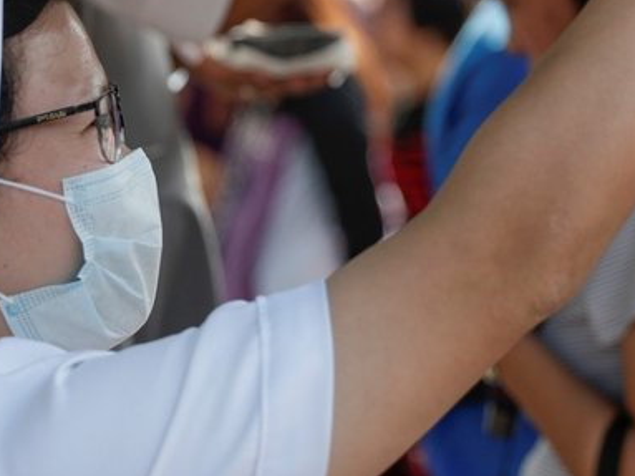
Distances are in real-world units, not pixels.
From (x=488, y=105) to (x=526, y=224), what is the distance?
73.2 inches

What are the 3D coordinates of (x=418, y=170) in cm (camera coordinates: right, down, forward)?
(20, -13, 349)

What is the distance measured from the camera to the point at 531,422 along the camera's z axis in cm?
269

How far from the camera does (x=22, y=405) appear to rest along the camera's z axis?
1245 mm

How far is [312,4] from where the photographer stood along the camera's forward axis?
5.21 meters

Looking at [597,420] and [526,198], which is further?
[597,420]

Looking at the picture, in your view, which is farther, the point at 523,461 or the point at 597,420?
the point at 523,461

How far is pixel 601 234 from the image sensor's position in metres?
1.23

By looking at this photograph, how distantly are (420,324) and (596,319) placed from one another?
122cm

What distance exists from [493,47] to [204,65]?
22.9 inches

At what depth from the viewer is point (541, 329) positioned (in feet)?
8.27

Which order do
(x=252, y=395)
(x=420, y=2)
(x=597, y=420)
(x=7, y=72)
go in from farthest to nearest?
(x=420, y=2) → (x=597, y=420) → (x=7, y=72) → (x=252, y=395)

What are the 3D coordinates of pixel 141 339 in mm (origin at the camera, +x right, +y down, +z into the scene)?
(-282, 164, 2898)

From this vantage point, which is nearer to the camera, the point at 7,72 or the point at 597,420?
the point at 7,72

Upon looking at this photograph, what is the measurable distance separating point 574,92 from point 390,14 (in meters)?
5.85

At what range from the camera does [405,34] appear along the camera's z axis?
644 cm

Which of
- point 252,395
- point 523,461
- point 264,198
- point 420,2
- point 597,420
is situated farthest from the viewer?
point 420,2

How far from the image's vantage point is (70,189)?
1482 mm

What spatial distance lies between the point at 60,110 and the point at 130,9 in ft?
4.16

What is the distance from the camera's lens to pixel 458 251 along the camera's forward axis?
1209 mm

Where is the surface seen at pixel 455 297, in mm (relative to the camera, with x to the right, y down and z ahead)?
(94, 41, 1207)

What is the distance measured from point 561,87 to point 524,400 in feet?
4.37

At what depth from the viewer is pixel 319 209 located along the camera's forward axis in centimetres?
480
